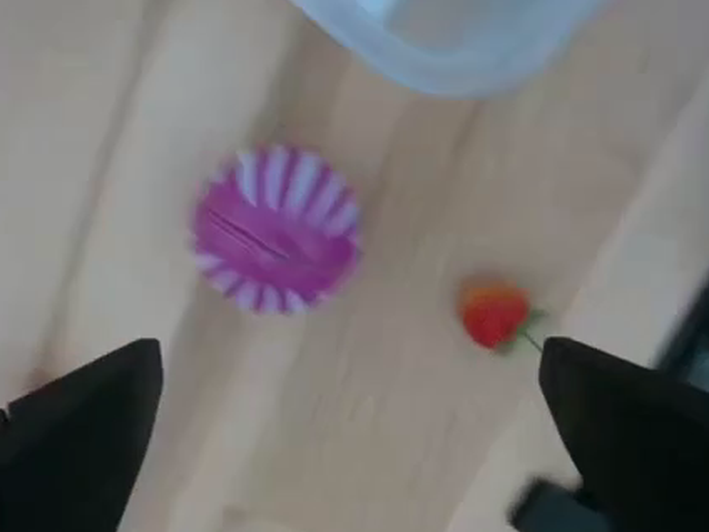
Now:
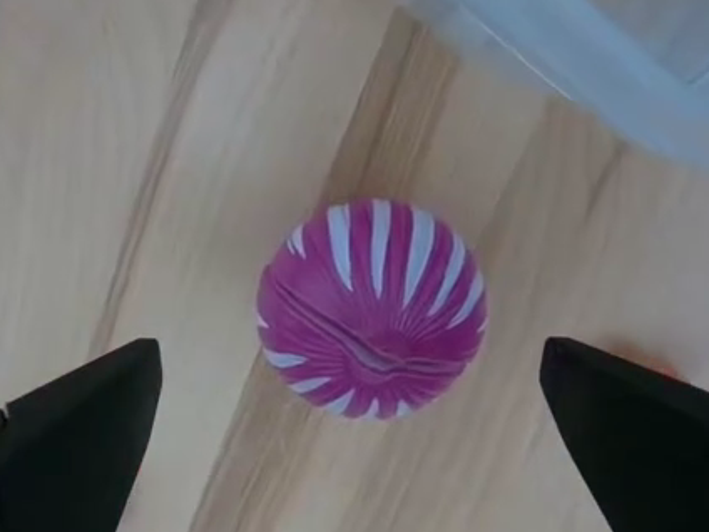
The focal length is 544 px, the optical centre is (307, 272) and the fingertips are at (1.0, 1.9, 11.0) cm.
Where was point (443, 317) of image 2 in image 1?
[325, 228]
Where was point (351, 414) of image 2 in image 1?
[260, 307]
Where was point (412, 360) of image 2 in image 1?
[301, 260]
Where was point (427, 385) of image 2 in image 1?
[316, 283]
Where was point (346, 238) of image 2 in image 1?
[251, 170]
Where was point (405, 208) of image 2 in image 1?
[298, 152]
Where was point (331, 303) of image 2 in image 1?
[241, 216]
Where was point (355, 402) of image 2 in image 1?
[261, 296]
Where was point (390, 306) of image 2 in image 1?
[281, 219]
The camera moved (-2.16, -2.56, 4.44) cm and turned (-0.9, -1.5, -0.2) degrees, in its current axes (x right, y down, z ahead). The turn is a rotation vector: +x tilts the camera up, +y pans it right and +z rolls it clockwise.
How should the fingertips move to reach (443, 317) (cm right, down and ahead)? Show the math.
Same point in image 1: (325, 228)
Lens distortion: small
Corrected for the turn = (325, 228) rotated by (0.9, 1.5, 0.2) degrees = (339, 219)
Disparity in x = 339 - 443 = -104 px
Pixels from centre = 339 - 307 = 32 px
Depth = (focal length * move right - pixels from centre * move ahead) / disparity = (544 * (-2.16) - 32 * 4.44) / (-104) = (-1175.04 - 142.08) / (-104) = -1317.12 / (-104) = 12.7 cm
Right of the camera = (x - centre x) * depth / focal length = (443 - 307) * 12.7 / 544 = 3.2 cm
Down from the camera = (y - centre y) * depth / focal length = (317 - 272) * 12.7 / 544 = 1.1 cm
Offset = (right, down, depth) - fingertips = (3.2, 1.1, 12.7) - (1.0, 1.9, 11.0) = (2.2, -0.8, 1.7) cm
Is that point where the fingertips would close? no
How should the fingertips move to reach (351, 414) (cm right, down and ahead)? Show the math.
Same point in image 1: (260, 307)
Lens distortion: small
Corrected for the turn = (260, 307) rotated by (0.9, 1.5, 0.2) degrees = (274, 298)
Disparity in y = 298 - 414 = -116 px
Pixels from centre = 298 - 272 = 26 px
Depth = (focal length * move down - pixels from centre * move ahead) / disparity = (544 * (-2.56) - 26 * 4.44) / (-116) = (-1392.64 - 115.44) / (-116) = -1508.08 / (-116) = 13.0 cm
Right of the camera = (x - centre x) * depth / focal length = (351 - 307) * 13.0 / 544 = 1.1 cm
Down from the camera = (y - centre y) * depth / focal length = (414 - 272) * 13.0 / 544 = 3.4 cm
Offset = (right, down, depth) - fingertips = (1.1, 3.4, 13.0) - (1.0, 1.9, 11.0) = (0.1, 1.5, 2.0) cm
Is that point where the fingertips would close? no
